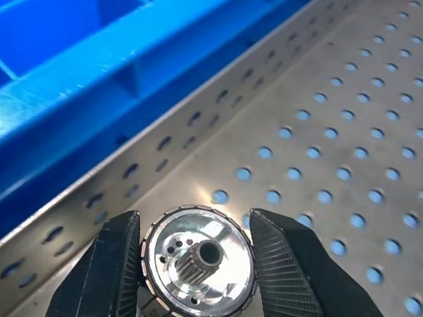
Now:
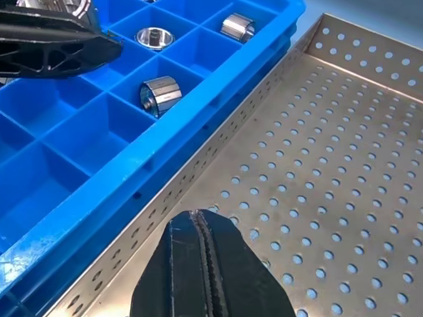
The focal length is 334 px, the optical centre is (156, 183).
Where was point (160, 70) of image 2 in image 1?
out of view
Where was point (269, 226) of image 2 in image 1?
[332, 212]
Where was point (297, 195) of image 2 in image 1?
[385, 168]
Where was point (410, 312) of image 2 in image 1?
out of view
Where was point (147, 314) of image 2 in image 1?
on the gripper
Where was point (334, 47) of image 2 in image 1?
out of view
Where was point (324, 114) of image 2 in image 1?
out of view
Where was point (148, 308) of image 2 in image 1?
on the gripper
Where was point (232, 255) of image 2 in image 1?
on the gripper
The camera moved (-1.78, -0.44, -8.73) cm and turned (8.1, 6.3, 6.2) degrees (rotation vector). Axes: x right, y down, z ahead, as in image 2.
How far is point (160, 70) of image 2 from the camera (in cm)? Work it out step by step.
Same point in image 1: out of view, so can't triangulate
Depth ≈ 26.8 cm
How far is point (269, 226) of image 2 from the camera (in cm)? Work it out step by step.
Same point in image 1: (332, 212)
Lens distortion: small
Corrected for the turn = (332, 212) rotated by (-8.1, -6.3, -6.2) degrees = (295, 241)
Parallax in x = 295 − 269 = 26 px
Pixels from centre = 295 − 156 = 139 px
Depth = (focal length × move right − pixels from centre × move ahead) / parallax = (334 × (-1.78) − 139 × (-8.73)) / 26 = (-594.52 − (-1213.47)) / 26 = 618.95 / 26 = 23.8 cm
